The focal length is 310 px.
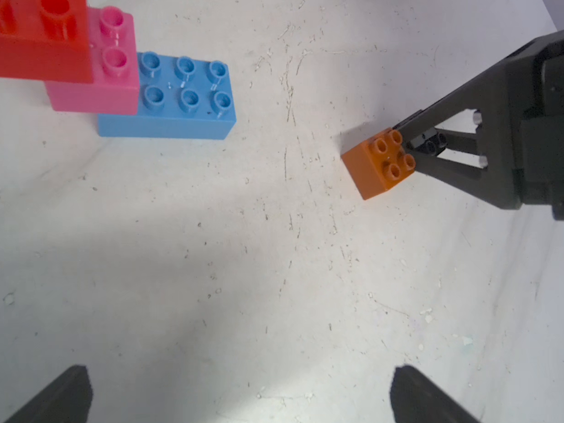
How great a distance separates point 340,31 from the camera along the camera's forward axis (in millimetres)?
239

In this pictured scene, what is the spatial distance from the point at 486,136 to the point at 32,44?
0.633 ft

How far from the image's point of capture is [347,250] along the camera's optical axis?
0.627ft

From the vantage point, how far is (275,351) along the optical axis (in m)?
0.15

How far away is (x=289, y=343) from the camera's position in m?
0.16

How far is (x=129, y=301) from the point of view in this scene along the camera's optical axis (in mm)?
126

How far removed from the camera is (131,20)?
115 mm

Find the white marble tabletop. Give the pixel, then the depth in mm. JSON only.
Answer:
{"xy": [241, 248], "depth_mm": 158}

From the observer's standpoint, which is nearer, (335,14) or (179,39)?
(179,39)

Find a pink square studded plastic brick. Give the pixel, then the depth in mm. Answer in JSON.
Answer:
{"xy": [94, 91], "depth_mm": 105}

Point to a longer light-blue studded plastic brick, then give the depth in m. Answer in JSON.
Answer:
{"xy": [184, 103], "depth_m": 0.134}

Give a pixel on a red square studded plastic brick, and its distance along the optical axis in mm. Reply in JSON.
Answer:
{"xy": [23, 11], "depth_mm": 80}

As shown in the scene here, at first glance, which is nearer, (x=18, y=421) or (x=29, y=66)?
(x=18, y=421)

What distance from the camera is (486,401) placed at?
21.7 centimetres

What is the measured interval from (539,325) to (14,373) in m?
0.34

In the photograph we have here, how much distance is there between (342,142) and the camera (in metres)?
0.21

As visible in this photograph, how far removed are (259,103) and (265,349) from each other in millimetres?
129

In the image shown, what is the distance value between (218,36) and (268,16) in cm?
4.5

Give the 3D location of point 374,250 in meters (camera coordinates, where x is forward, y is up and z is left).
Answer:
(0.202, -0.023, -0.057)

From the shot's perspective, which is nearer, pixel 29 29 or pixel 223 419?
pixel 29 29

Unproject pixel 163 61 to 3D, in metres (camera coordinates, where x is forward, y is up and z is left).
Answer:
(0.139, 0.067, 0.056)
